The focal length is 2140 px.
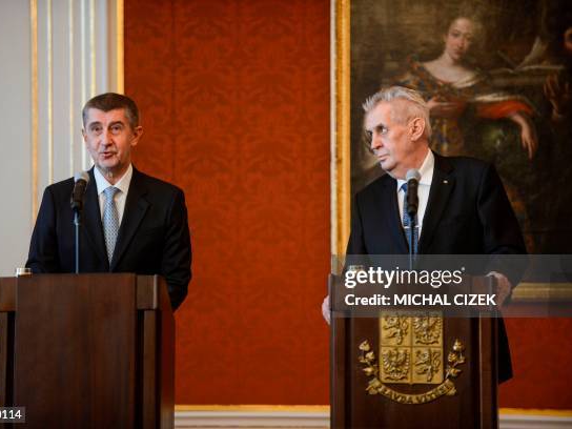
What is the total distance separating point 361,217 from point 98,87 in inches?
127

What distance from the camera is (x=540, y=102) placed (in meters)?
12.0

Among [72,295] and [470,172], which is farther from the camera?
[470,172]

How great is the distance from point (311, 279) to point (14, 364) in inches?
216

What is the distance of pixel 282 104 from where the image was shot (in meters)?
12.4

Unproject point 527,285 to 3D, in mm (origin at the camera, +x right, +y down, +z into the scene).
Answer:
(1325, 390, 11781)

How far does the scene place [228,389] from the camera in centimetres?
1226

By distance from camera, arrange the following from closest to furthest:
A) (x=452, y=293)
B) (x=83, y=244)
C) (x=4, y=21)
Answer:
1. (x=452, y=293)
2. (x=83, y=244)
3. (x=4, y=21)

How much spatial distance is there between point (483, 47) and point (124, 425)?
18.9 ft

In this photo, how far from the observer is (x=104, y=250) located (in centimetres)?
832

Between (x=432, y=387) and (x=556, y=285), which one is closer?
(x=432, y=387)

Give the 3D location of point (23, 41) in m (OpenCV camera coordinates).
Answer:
(-1.42, -0.93, 11.56)

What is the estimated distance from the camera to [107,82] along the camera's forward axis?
455 inches

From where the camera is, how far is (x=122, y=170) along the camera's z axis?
856 cm

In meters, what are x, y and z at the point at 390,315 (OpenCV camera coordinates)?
(0.34, 0.33, 7.01)

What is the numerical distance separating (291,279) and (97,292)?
551 centimetres

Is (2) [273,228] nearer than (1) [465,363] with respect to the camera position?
No

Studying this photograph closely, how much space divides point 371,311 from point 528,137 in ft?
16.9

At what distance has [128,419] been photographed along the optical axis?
6.79 metres

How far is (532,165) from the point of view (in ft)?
39.3

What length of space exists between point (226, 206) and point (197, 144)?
1.31 feet

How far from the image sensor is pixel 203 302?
1236 cm

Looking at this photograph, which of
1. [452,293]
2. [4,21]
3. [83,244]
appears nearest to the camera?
[452,293]
